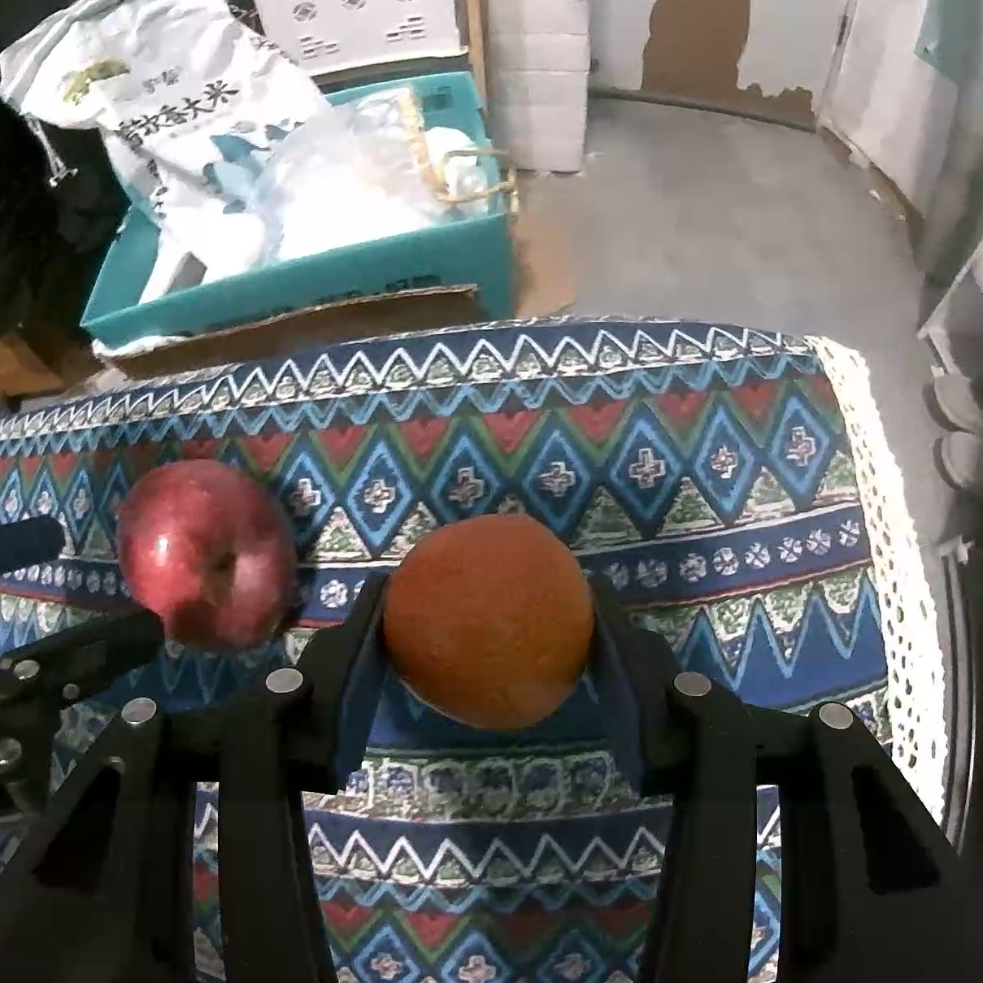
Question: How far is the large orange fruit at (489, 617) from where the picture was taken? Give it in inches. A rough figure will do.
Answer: 3

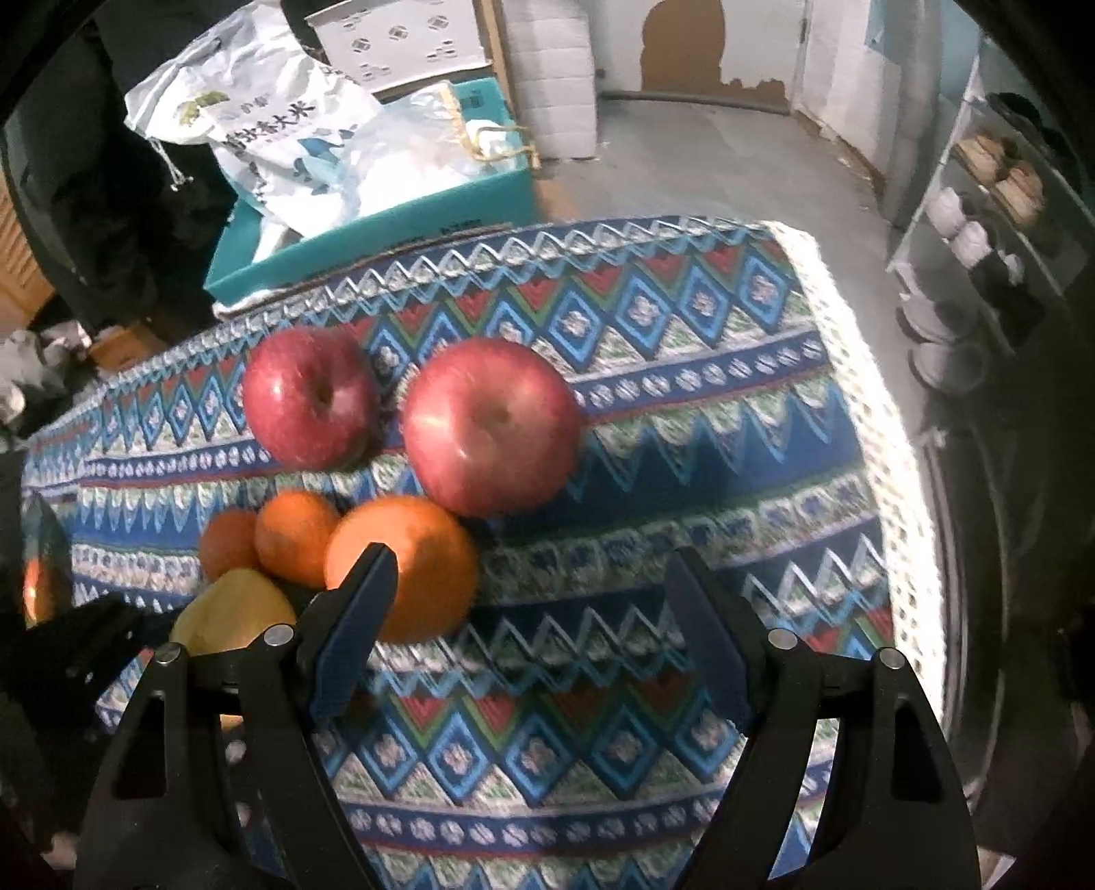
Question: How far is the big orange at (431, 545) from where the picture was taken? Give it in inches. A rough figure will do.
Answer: 6

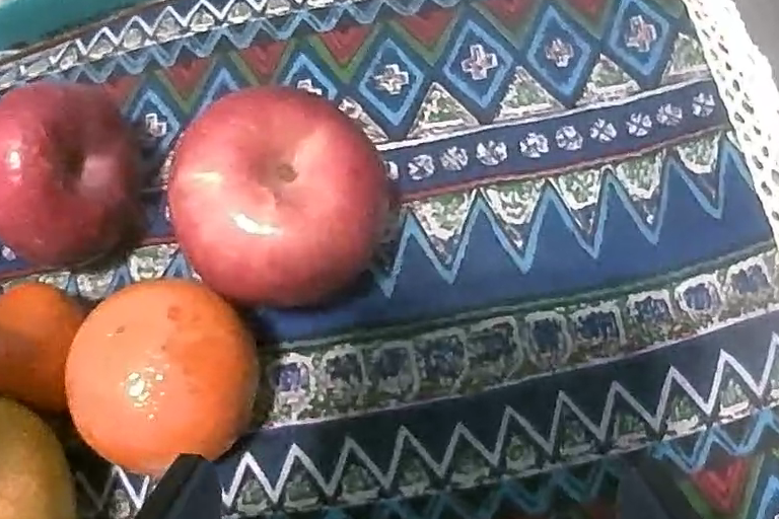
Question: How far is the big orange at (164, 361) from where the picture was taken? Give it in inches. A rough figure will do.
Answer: 6

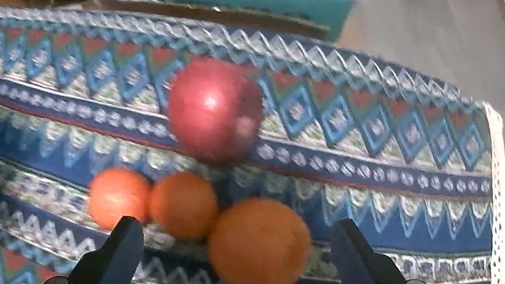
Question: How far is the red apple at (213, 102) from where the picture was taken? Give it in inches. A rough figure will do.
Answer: 7

